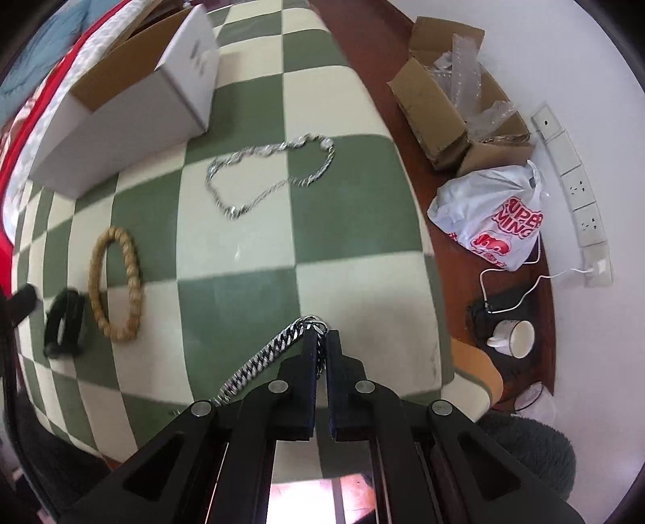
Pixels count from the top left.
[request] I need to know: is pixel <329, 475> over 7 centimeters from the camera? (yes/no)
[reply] Yes.
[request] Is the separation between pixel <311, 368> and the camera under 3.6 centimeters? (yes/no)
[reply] No.
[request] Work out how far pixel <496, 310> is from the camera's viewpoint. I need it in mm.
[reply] Maybe 524 millimeters.
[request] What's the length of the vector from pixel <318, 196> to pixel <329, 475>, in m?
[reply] It comes to 0.175 meters.
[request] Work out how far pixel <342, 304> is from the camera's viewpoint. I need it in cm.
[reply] 13.2 centimeters or so.
